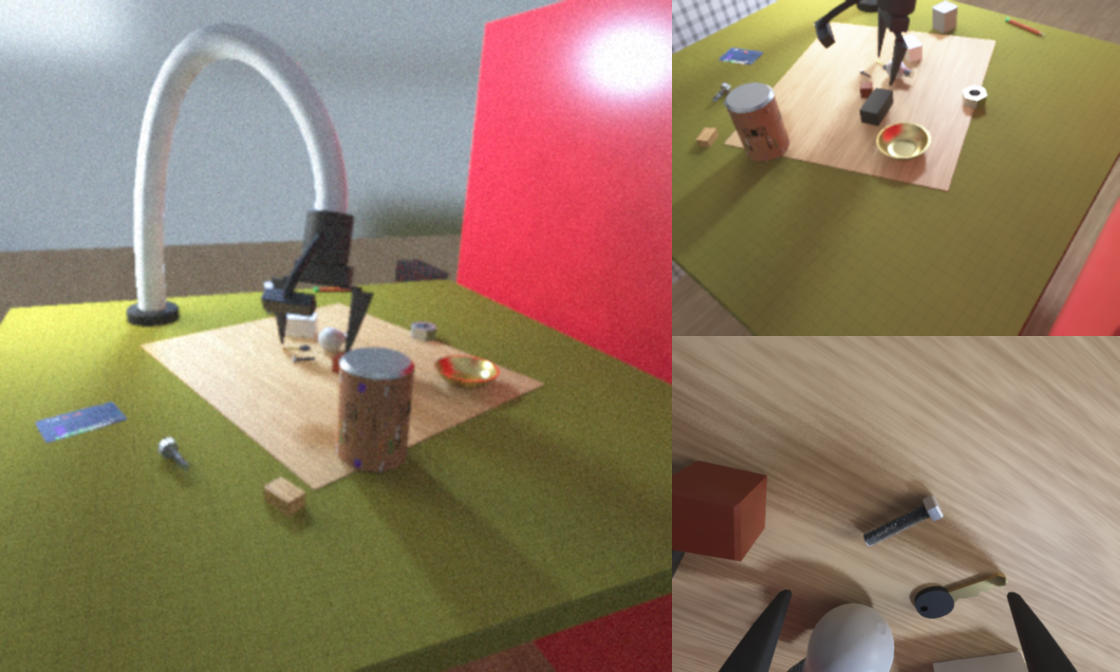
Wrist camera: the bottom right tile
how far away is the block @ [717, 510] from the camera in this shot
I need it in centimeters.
Depth: 8.4 centimeters.
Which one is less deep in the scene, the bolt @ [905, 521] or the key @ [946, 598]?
The bolt is the nearer one.
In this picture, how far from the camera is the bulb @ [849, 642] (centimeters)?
Around 10.9 centimeters.
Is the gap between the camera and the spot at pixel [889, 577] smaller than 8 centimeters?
Nope
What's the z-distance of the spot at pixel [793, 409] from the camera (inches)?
The spot at pixel [793, 409] sits about 3.7 inches away.
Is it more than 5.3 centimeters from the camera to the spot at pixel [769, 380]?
Yep
